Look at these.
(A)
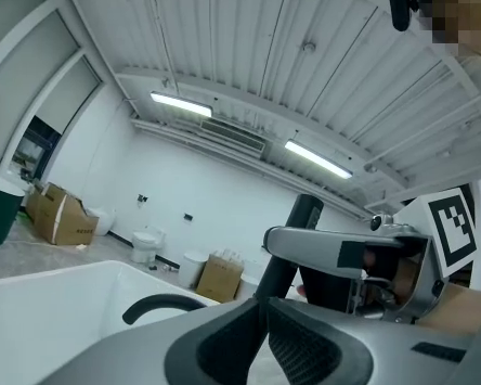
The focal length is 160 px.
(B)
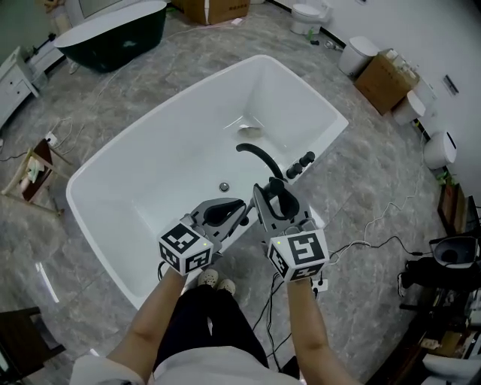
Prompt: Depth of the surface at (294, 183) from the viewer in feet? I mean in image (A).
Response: 10.9

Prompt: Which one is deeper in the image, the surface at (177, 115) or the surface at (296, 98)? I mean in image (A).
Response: surface at (177, 115)

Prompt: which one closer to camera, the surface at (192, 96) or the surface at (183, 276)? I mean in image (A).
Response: surface at (183, 276)

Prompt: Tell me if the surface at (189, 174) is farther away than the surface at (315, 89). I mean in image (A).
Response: yep

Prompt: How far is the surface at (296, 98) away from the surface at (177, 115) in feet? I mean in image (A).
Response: 8.3

